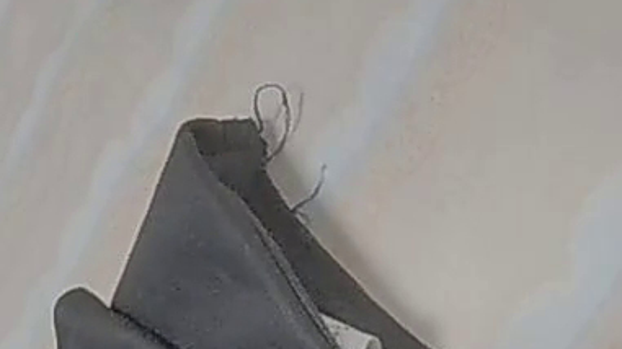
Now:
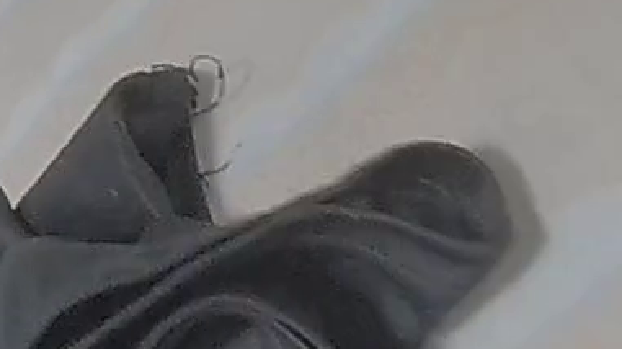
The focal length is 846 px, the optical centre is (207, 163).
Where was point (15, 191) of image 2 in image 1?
[104, 290]
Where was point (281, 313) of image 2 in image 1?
moved
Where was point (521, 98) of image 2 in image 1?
[585, 15]
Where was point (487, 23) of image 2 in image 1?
out of view
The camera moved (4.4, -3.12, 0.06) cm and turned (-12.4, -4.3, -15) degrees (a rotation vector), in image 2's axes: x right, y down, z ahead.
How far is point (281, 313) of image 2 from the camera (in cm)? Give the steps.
Match in image 1: it moved, so can't triangulate
Depth: about 15.3 cm
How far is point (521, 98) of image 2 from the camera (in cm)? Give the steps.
Match in image 1: (585, 15)
Lens distortion: too large to triangulate
Depth: about 15.8 cm
